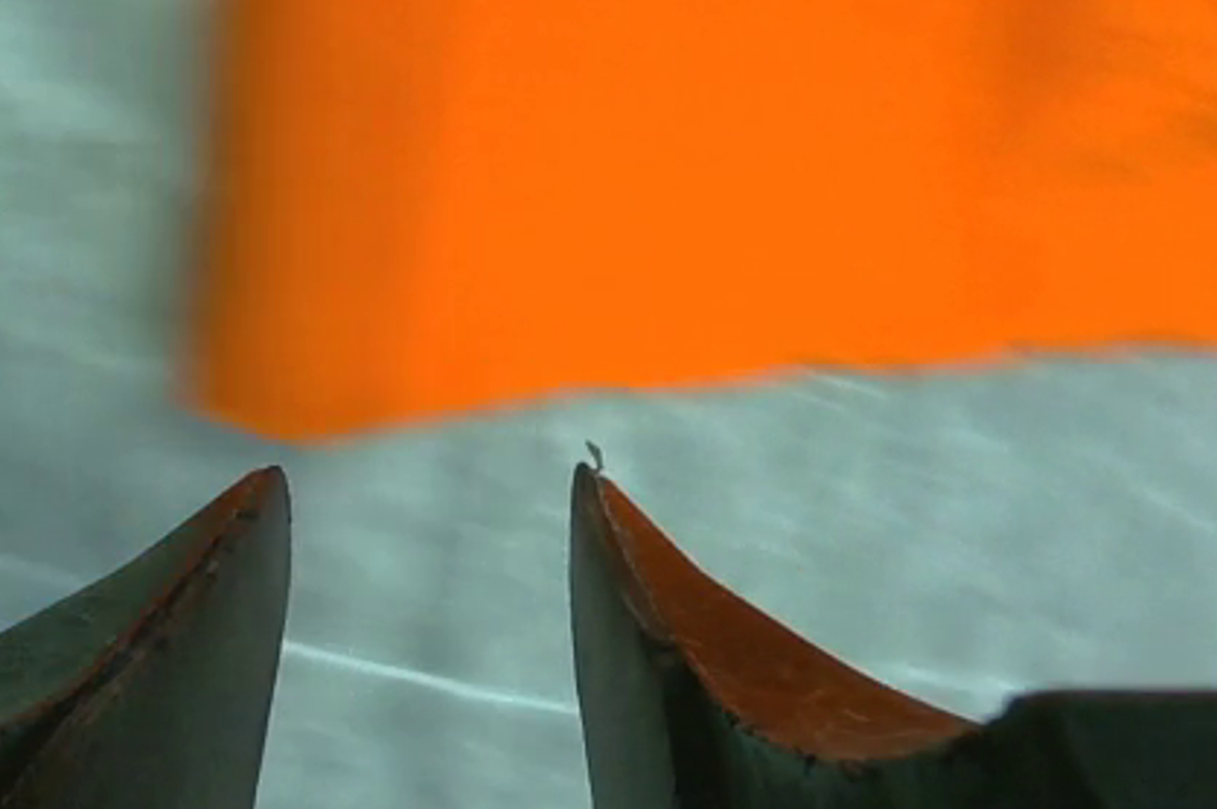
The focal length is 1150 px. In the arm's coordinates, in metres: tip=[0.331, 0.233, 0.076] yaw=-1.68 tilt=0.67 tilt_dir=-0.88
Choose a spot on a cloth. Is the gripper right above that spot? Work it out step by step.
Cloth: at (735, 45)
Spot straight below the gripper: (263, 338)
Offset right in the picture ≈ 0.097 m
Offset up in the picture ≈ 0.044 m
Picture right, in the arm's axes = (cos(yaw), sin(yaw)) = (cos(-1.68), sin(-1.68)) = (-0.109, -0.994)
Picture up, in the arm's axes = (-sin(yaw), cos(yaw)) = (0.994, -0.109)
Move = offset right × picture right + offset up × picture up = 0.097 × (-0.109, -0.994) + 0.044 × (0.994, -0.109) = (0.033, -0.101) m
New position = tip + move = (0.331, 0.233) + (0.033, -0.101) = (0.364, 0.132) m
Length of the move = √(0.033² + (-0.101)²) = 0.106 m
Lined up (within 0.02 m)? 0.106 ≥ 0.02, so no
